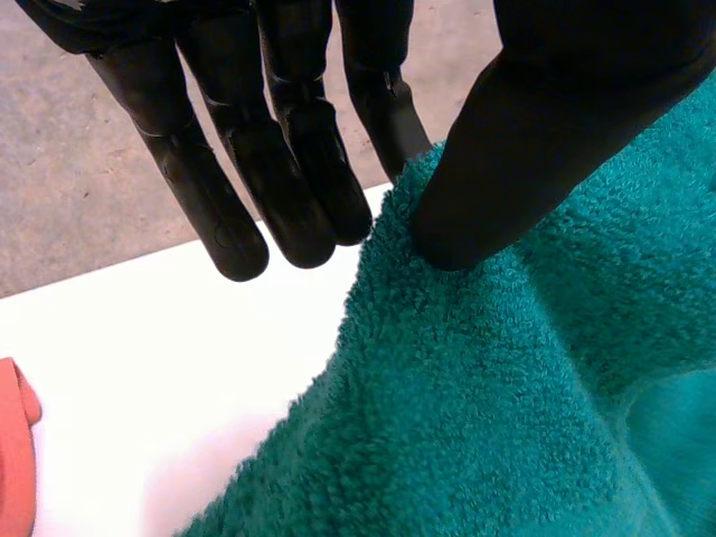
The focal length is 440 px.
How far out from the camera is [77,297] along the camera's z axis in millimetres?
530

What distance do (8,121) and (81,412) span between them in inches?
14.67

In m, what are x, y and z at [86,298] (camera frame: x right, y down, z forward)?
(-0.329, 0.031, 0.527)

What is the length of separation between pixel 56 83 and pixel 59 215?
159 millimetres

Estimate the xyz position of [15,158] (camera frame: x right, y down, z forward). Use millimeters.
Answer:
(-408, -135, 516)

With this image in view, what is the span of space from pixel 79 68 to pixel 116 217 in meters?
0.18

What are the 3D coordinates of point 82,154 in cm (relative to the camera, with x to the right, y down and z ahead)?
(-34.8, -14.8, 54.7)

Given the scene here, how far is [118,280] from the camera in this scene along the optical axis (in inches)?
21.87

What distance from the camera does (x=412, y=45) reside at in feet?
2.33

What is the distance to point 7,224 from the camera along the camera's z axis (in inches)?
21.04

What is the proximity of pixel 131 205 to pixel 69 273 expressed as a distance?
0.12 meters

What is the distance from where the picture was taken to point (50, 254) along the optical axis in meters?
0.57

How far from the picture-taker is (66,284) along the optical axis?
1.817ft

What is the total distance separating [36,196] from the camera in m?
0.54

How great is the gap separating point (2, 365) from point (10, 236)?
280mm

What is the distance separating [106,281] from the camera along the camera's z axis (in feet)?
1.81

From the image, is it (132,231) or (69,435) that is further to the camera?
(132,231)

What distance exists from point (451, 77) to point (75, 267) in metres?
0.67

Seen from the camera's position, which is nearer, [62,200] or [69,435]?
[69,435]

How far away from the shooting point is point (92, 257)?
59.2 cm
